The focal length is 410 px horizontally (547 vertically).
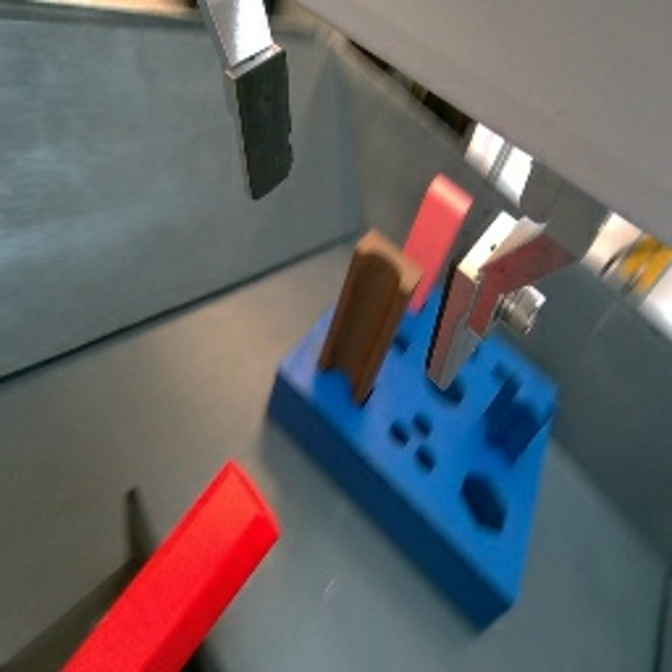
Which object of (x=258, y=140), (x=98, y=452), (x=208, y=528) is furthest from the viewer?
(x=98, y=452)

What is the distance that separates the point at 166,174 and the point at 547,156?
0.402 meters

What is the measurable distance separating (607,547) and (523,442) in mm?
169

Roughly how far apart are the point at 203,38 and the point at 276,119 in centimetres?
36.0

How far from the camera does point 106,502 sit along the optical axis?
0.293m

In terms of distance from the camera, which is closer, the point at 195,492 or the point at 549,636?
the point at 195,492

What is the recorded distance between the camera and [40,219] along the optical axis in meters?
0.331

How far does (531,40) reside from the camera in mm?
65

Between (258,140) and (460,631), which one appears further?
(460,631)

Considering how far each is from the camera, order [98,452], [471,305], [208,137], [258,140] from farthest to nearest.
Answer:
[208,137] > [98,452] > [258,140] > [471,305]

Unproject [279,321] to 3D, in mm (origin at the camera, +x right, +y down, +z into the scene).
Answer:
(-54, -12, 454)

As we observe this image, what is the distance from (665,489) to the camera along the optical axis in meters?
0.428

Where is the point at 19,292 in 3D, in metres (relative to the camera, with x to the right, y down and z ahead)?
(-0.244, -0.025, 0.320)

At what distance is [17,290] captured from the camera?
31.9 centimetres

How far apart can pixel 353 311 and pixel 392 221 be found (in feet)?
0.911

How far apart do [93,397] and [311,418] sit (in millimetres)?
179

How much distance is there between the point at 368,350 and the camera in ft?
1.113

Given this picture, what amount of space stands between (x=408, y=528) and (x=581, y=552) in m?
0.215

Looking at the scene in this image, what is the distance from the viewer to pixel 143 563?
23.9 cm

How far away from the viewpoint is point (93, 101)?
1.189ft

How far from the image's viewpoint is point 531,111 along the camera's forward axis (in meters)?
0.070

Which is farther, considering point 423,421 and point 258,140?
point 423,421

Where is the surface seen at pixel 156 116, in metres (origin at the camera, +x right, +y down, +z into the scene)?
(-0.170, -0.162, 0.401)
